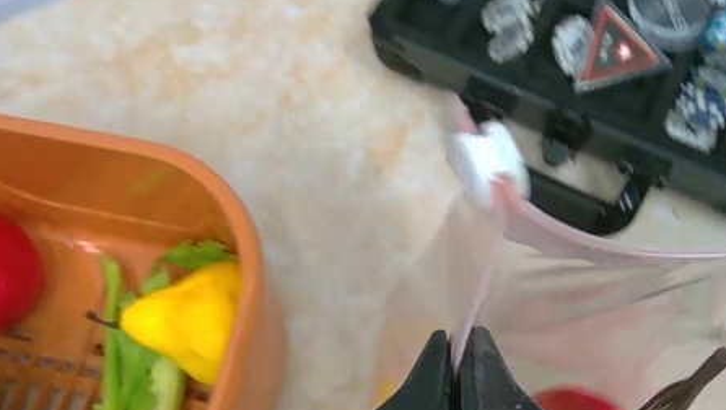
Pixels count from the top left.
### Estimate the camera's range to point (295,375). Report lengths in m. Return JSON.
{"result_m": 0.487}

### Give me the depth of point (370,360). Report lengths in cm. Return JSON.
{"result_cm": 48.4}

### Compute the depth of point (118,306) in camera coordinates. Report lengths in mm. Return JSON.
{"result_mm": 475}

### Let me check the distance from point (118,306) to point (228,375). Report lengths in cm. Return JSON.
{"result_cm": 18.1}

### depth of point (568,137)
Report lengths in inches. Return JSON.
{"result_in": 18.9}

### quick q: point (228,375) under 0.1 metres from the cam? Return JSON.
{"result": false}

